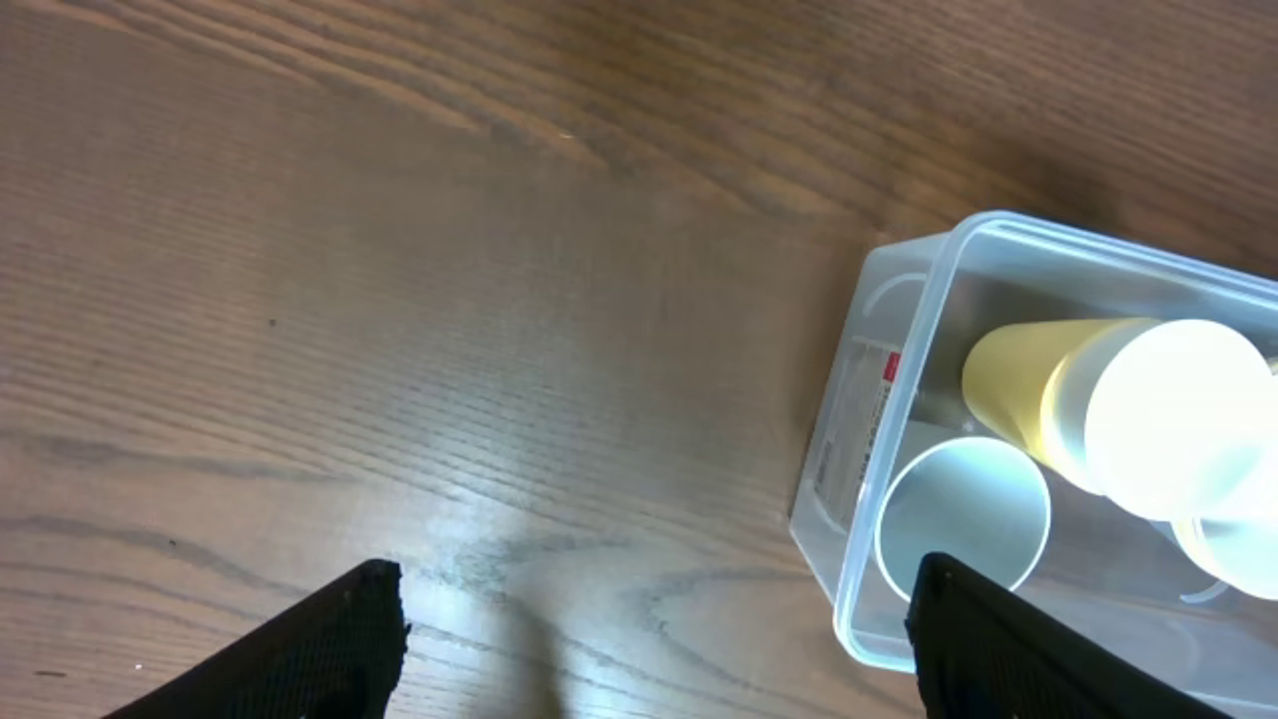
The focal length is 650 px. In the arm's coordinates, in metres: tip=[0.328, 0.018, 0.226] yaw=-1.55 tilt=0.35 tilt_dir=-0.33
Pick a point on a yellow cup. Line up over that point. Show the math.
Yellow cup: pixel (1023, 358)
Going straight down, the gripper lands at: (584, 368)
Offset right in the image ≈ 0.195 m
Offset up in the image ≈ 0.011 m
Image right, in the arm's axes = (cos(yaw), sin(yaw)) = (cos(-1.55), sin(-1.55)) = (0.021, -1.000)
Image up, in the arm's axes = (-sin(yaw), cos(yaw)) = (1.000, 0.021)
Move = offset right × image right + offset up × image up = 0.195 × (0.021, -1.000) + 0.011 × (1.000, 0.021) = (0.015, -0.195) m
Target = tip + move = (0.328, 0.018) + (0.015, -0.195) = (0.343, -0.177) m
Distance to move = √(0.015² + (-0.195)²) = 0.196 m
Already lined up (within 0.02 m)? 0.196 ≥ 0.02, so no
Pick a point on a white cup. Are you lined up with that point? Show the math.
White cup: pixel (969, 500)
Going straight down, the gripper lands at: (584, 368)
Offset right in the image ≈ 0.174 m
Offset up in the image ≈ -0.055 m
Image right, in the arm's axes = (cos(yaw), sin(yaw)) = (cos(-1.55), sin(-1.55)) = (0.021, -1.000)
Image up, in the arm's axes = (-sin(yaw), cos(yaw)) = (1.000, 0.021)
Move = offset right × image right + offset up × image up = 0.174 × (0.021, -1.000) + (-0.055) × (1.000, 0.021) = (-0.051, -0.175) m
Target = tip + move = (0.328, 0.018) + (-0.051, -0.175) = (0.277, -0.157) m
Distance to move = √((-0.051)² + (-0.175)²) = 0.182 m
Lined up (within 0.02 m)? 0.182 ≥ 0.02, so no
